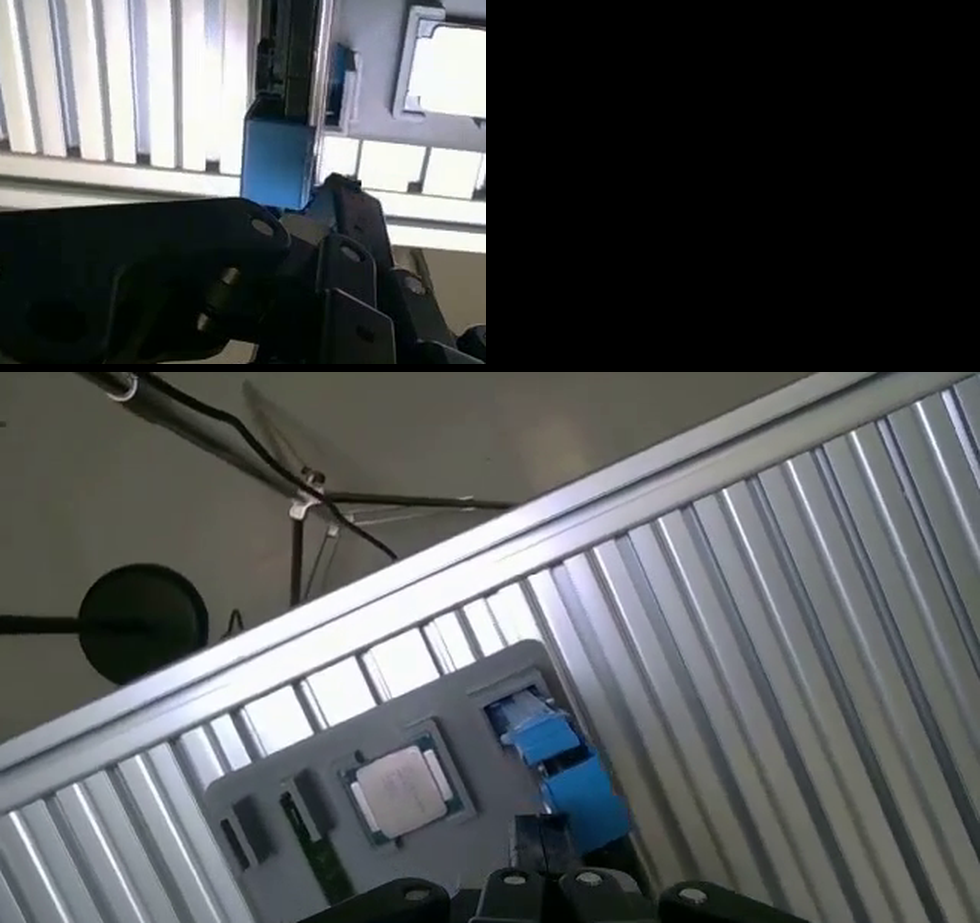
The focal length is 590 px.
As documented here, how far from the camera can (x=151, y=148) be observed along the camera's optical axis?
1.161 ft

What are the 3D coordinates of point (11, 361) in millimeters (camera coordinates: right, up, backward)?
(-24, -19, -64)

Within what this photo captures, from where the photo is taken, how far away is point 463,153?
0.329 metres

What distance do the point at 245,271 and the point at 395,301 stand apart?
31mm

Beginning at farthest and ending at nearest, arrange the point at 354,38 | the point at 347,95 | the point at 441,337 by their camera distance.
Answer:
the point at 354,38 > the point at 347,95 > the point at 441,337

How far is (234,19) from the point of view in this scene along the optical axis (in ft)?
1.039

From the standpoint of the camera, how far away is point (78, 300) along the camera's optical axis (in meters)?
0.076

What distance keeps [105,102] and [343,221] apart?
0.787 feet

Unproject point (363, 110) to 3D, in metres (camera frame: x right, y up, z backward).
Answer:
(0.065, 0.039, -0.319)

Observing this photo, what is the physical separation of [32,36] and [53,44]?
0.43 inches

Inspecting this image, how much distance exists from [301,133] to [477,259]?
1254mm

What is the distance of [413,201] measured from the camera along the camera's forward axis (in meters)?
0.347

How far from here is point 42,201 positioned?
378mm

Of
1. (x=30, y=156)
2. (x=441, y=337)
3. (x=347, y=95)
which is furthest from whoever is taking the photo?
(x=30, y=156)

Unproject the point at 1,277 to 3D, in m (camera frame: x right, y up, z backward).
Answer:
(-0.029, -0.012, -0.074)

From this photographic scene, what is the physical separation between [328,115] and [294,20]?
136 millimetres

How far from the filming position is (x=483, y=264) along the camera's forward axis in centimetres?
129.7

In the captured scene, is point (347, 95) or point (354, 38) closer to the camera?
point (347, 95)

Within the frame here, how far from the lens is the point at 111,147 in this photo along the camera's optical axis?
35.9cm

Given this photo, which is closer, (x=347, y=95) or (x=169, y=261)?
(x=169, y=261)

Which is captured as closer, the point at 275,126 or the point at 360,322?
the point at 360,322

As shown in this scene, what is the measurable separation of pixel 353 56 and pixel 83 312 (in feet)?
0.833

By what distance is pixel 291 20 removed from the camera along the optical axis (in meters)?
0.161
